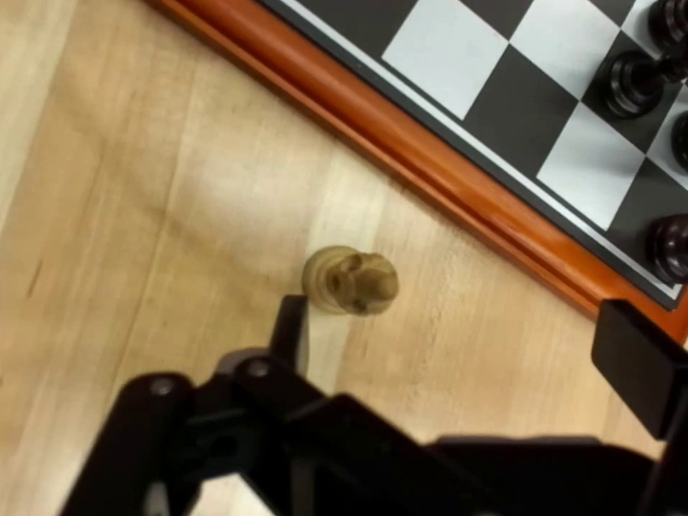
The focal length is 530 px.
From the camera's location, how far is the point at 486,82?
0.21 m

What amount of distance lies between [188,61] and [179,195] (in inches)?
2.04

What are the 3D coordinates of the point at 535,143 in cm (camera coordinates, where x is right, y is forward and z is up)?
(7.8, 21.1, 4.6)

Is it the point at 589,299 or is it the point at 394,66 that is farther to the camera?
the point at 589,299

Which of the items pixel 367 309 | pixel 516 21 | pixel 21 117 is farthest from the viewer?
pixel 516 21

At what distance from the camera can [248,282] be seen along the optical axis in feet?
0.68

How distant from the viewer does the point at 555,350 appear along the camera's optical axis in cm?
23.2

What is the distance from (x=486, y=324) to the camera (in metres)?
0.23

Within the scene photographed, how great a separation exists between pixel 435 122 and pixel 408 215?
0.130 feet

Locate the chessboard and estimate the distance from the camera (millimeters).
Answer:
[400, 135], 202 millimeters

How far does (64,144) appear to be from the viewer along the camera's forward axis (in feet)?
0.64

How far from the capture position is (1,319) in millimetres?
189

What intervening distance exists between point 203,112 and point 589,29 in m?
0.16

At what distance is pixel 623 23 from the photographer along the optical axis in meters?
0.22

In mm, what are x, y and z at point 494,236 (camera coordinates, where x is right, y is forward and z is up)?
(62, 215, 9)

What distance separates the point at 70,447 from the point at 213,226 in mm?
95

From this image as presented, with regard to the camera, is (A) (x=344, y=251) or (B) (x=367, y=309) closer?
(B) (x=367, y=309)

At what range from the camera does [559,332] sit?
23.3 centimetres
